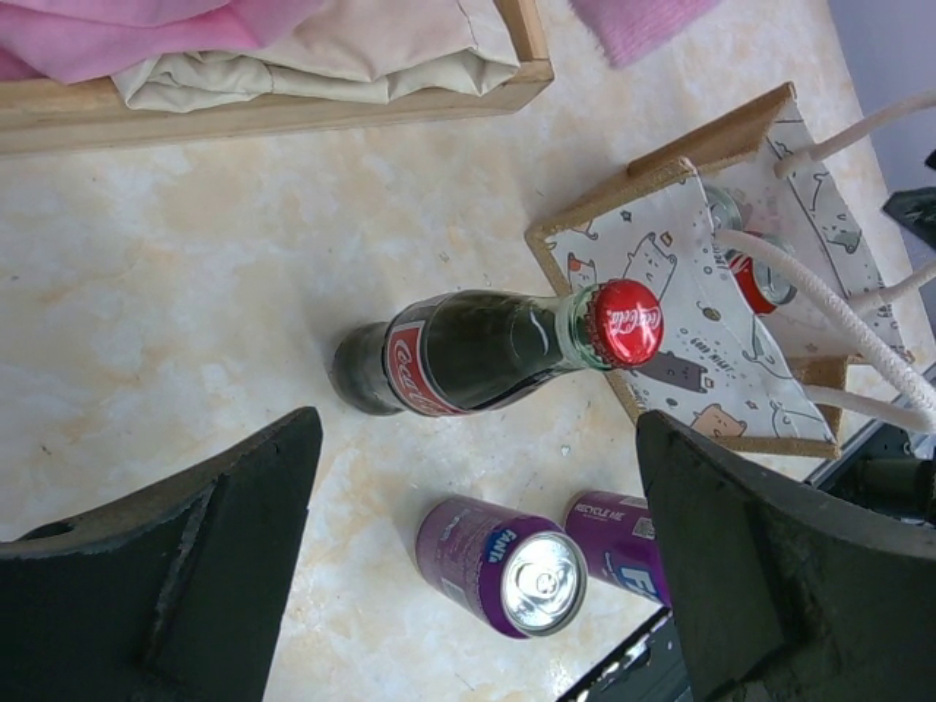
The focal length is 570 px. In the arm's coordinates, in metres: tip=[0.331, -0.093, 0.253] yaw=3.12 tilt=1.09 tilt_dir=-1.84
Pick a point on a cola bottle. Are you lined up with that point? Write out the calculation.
Cola bottle: pixel (465, 351)
Where the gripper would land if it went straight down: (324, 437)
Gap right in the picture: about 0.025 m
Gap up in the picture: about 0.032 m
Picture right, in the arm's axes = (cos(yaw), sin(yaw)) = (cos(3.12), sin(3.12)) = (-1.000, 0.022)
Picture up, in the arm's axes = (-sin(yaw), cos(yaw)) = (-0.022, -1.000)
Move = gap right * picture right + gap up * picture up = 0.025 * (-1.000, 0.022) + 0.032 * (-0.022, -1.000) = (-0.026, -0.031) m
New position = tip + move = (0.331, -0.093) + (-0.026, -0.031) = (0.305, -0.124) m
Length of the move = sqrt((-0.026)^2 + (-0.031)^2) = 0.040 m
Lined up (within 0.02 m)? 0.040 >= 0.02, so no
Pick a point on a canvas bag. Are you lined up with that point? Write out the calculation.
Canvas bag: pixel (765, 413)
Where the gripper would land if it went straight down: (324, 437)
Gap right in the picture: about 0.276 m
Gap up in the picture: about 0.016 m
Picture right, in the arm's axes = (cos(yaw), sin(yaw)) = (cos(3.12), sin(3.12)) = (-1.000, 0.022)
Picture up, in the arm's axes = (-sin(yaw), cos(yaw)) = (-0.022, -1.000)
Move = gap right * picture right + gap up * picture up = 0.276 * (-1.000, 0.022) + 0.016 * (-0.022, -1.000) = (-0.276, -0.010) m
New position = tip + move = (0.331, -0.093) + (-0.276, -0.010) = (0.055, -0.103) m
Length of the move = sqrt((-0.276)^2 + (-0.010)^2) = 0.276 m
Lined up (within 0.02 m)? 0.276 >= 0.02, so no
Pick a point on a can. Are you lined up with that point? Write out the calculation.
Can: pixel (508, 563)
Where the gripper would land if it went straight down: (324, 437)
Gap right in the picture: about 0.077 m
Gap up in the picture: about -0.065 m
Picture right, in the arm's axes = (cos(yaw), sin(yaw)) = (cos(3.12), sin(3.12)) = (-1.000, 0.022)
Picture up, in the arm's axes = (-sin(yaw), cos(yaw)) = (-0.022, -1.000)
Move = gap right * picture right + gap up * picture up = 0.077 * (-1.000, 0.022) + (-0.065) * (-0.022, -1.000) = (-0.076, 0.067) m
New position = tip + move = (0.331, -0.093) + (-0.076, 0.067) = (0.255, -0.026) m
Length of the move = sqrt((-0.076)^2 + 0.067^2) = 0.101 m
Lined up (within 0.02 m)? 0.101 >= 0.02, so no
